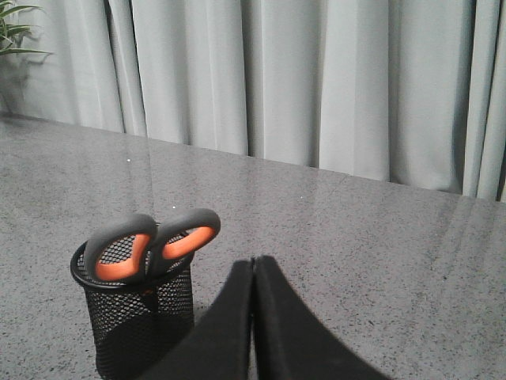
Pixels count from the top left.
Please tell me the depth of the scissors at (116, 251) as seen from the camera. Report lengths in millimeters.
332 millimeters
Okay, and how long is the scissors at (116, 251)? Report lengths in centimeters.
7.6 centimeters
